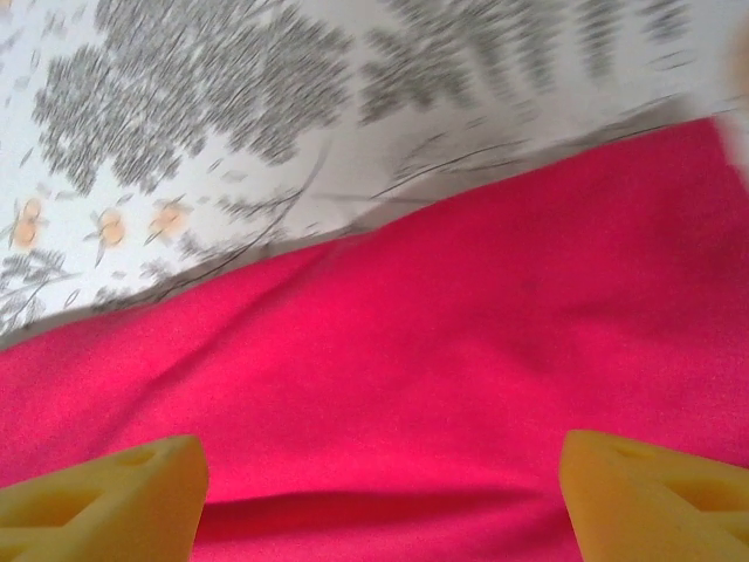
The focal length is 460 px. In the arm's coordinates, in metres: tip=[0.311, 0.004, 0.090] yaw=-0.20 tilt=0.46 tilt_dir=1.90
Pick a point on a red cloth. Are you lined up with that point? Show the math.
Red cloth: pixel (380, 386)
Where the gripper would land: (428, 372)
Offset right in the image: about -0.016 m
Offset up in the image: about -0.006 m
Image right, in the arm's axes = (cos(yaw), sin(yaw)) = (cos(-0.20), sin(-0.20)) = (0.980, -0.199)
Image up, in the arm's axes = (-sin(yaw), cos(yaw)) = (0.199, 0.980)
Move = offset right * image right + offset up * image up = -0.016 * (0.980, -0.199) + (-0.006) * (0.199, 0.980) = (-0.017, -0.003) m
New position = tip + move = (0.311, 0.004) + (-0.017, -0.003) = (0.294, 0.001) m
Length of the move = sqrt((-0.017)^2 + (-0.003)^2) = 0.017 m
Lined up (within 0.02 m)? 0.017 < 0.02, so yes
